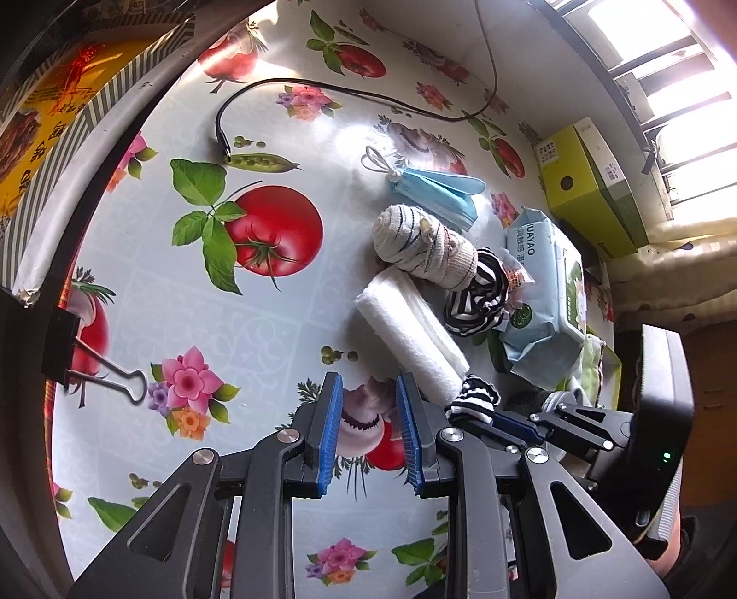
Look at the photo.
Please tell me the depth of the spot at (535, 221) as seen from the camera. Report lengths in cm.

Approx. 25 centimetres

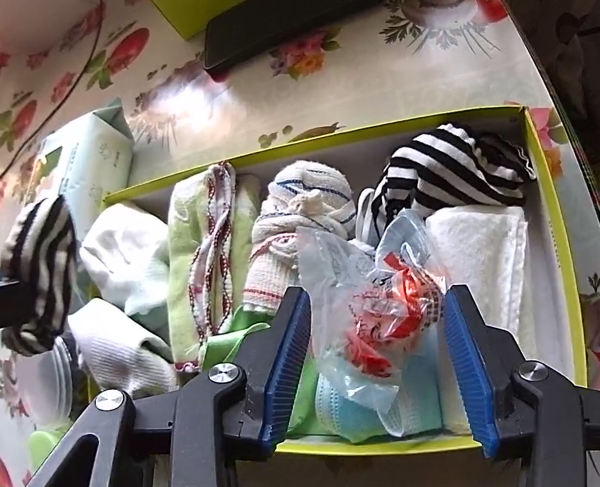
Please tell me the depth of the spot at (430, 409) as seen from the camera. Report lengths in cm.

Approx. 15 centimetres

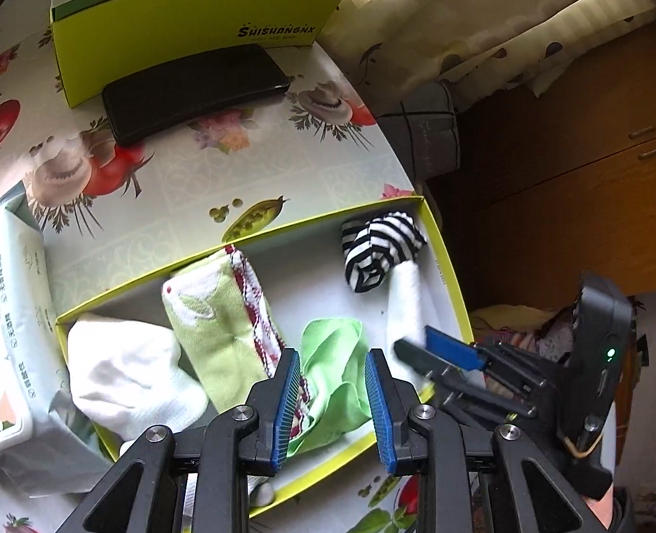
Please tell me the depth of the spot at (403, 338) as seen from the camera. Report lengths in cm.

Approx. 20 centimetres

